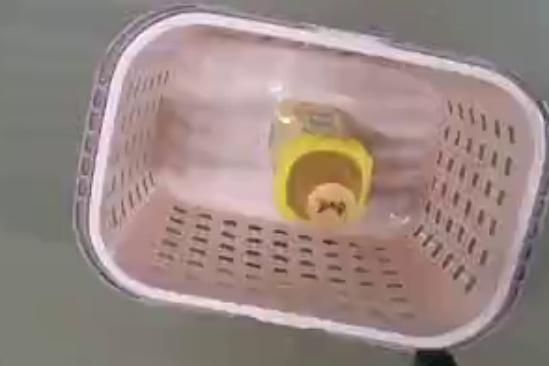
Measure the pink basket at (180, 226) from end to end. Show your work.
True size ≈ 29.5 cm
Opposite edges: (87, 136), (538, 219)
Apparent size = √((538 - 87)² + (219 - 136)²) = 459 px
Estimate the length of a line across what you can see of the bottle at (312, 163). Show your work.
True size ≈ 6.2 cm
Opposite edges: (275, 163), (372, 163)
Apparent size = 372 - 275 = 97 px
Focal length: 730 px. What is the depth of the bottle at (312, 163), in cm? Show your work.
Depth = focal length × true size / apparent size = 730 × 6.2 / 97 = 46.7 cm
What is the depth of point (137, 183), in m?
0.555
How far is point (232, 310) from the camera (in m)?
0.465
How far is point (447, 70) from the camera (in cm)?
46.3
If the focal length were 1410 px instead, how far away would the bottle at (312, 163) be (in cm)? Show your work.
Depth = focal length × true size / apparent size = 1410 × 6.2 / 97 = 90.1 cm
